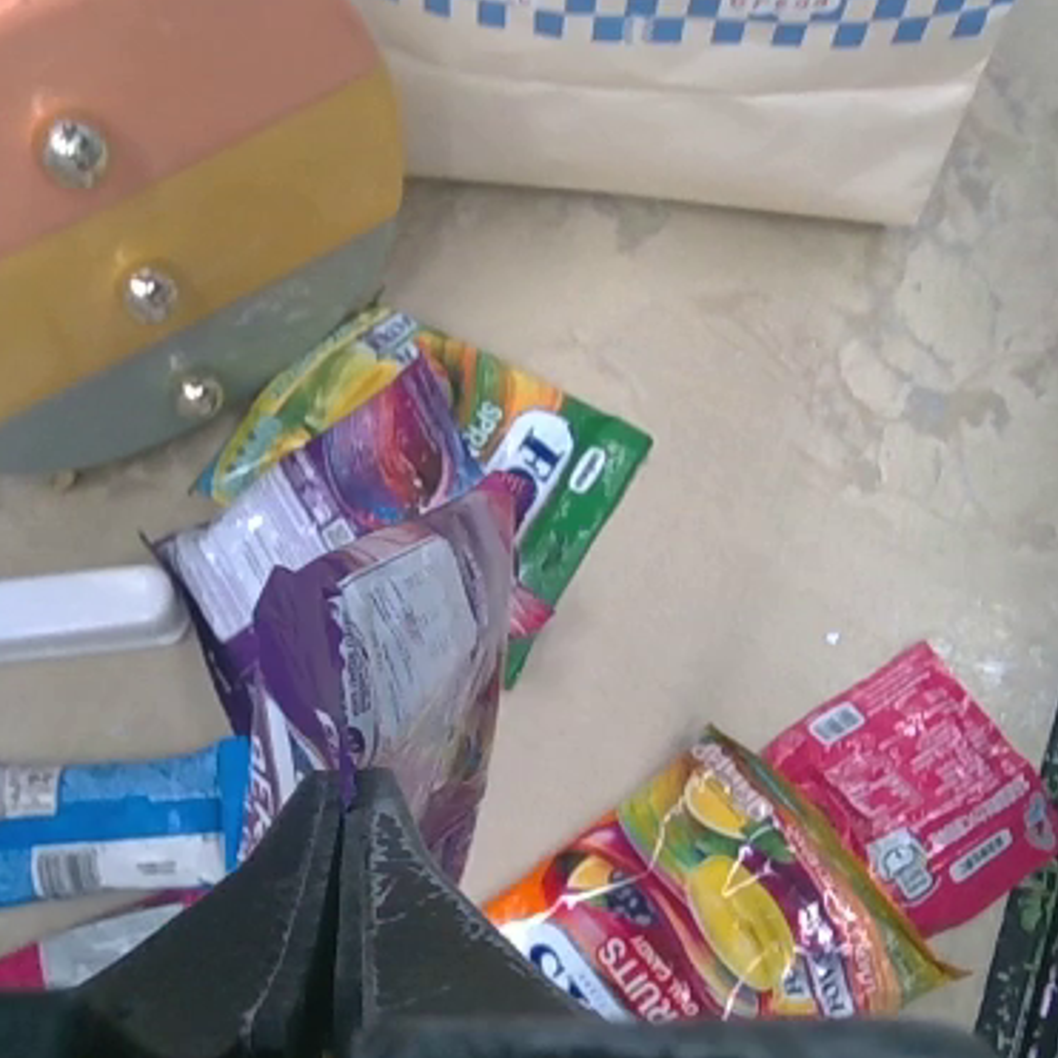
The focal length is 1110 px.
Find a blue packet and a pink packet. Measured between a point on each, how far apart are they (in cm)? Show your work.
Blue packet: pixel (132, 825), depth ≈ 45.3 cm
Pink packet: pixel (919, 782), depth ≈ 45.5 cm
Offset across the image ≈ 32.4 cm
Depth offset = 45.5 − 45.3 = 0.2 cm
Distance = √(offset across the image² + depth offset²) = √(32.4² + 0.2²) = 32.4 cm
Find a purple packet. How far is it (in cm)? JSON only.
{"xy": [380, 640], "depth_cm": 15.1}
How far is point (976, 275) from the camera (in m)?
0.537
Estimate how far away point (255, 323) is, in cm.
46.8
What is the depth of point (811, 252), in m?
0.546
